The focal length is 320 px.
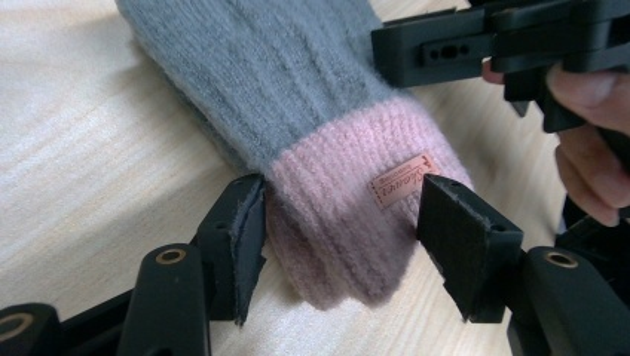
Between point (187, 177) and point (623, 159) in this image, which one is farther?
point (623, 159)

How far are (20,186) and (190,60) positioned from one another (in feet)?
0.20

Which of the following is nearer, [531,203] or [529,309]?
[529,309]

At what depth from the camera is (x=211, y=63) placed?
0.11 meters

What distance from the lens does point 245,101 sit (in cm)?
11.0

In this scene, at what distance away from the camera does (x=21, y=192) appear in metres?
0.09

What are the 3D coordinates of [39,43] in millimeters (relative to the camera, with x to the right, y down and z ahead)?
(-83, -40, 96)

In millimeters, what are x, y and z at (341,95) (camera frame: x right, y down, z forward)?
(10, -31, 122)

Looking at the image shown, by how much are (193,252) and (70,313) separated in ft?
0.16

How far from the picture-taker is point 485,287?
0.230ft

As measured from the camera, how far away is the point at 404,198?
0.12 metres

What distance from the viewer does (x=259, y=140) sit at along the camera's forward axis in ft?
0.35

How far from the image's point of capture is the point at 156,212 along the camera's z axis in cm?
10.0

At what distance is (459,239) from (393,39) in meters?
0.08

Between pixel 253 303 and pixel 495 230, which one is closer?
pixel 495 230

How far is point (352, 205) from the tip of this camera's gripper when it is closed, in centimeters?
0.5

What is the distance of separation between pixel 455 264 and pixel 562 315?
0.03 metres

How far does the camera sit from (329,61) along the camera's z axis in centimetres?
12.4

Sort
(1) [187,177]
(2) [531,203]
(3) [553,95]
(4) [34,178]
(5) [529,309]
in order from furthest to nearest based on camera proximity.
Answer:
(2) [531,203] > (3) [553,95] > (1) [187,177] > (4) [34,178] > (5) [529,309]

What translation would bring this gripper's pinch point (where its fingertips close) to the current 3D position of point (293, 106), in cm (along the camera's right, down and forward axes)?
(-1.7, -3.3, 0.2)

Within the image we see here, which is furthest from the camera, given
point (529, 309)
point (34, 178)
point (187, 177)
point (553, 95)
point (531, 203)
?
point (531, 203)

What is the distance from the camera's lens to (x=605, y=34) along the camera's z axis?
0.299 ft

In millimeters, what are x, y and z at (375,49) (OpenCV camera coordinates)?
(24, -52, 129)

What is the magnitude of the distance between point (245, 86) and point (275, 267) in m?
0.07

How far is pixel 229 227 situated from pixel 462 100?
0.20 metres

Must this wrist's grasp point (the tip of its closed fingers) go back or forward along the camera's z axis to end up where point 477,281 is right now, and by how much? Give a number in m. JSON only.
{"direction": "back", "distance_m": 0.043}

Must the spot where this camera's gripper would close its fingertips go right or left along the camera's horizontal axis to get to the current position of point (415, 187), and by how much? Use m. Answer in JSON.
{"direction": "right", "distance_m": 0.027}
